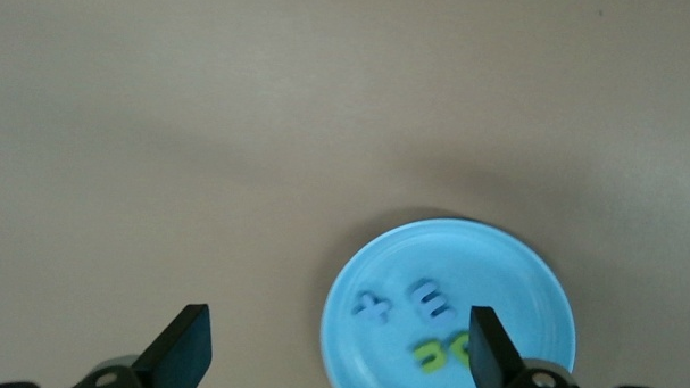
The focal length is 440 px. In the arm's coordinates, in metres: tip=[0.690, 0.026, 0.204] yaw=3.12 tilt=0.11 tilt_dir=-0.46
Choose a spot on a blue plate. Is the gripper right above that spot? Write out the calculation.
Blue plate: pixel (400, 300)
Spot straight below the gripper: (381, 227)
Offset right in the picture ≈ 0.015 m
Offset up in the picture ≈ -0.063 m
Picture right, in the arm's axes = (cos(yaw), sin(yaw)) = (cos(3.12), sin(3.12)) = (-1.000, 0.022)
Picture up, in the arm's axes = (-sin(yaw), cos(yaw)) = (-0.022, -1.000)
Move = offset right * picture right + offset up * picture up = 0.015 * (-1.000, 0.022) + (-0.063) * (-0.022, -1.000) = (-0.014, 0.063) m
New position = tip + move = (0.690, 0.026) + (-0.014, 0.063) = (0.676, 0.089) m
Distance to move = sqrt((-0.014)^2 + 0.063^2) = 0.065 m
Lined up (within 0.02 m)? 0.065 >= 0.02, so no
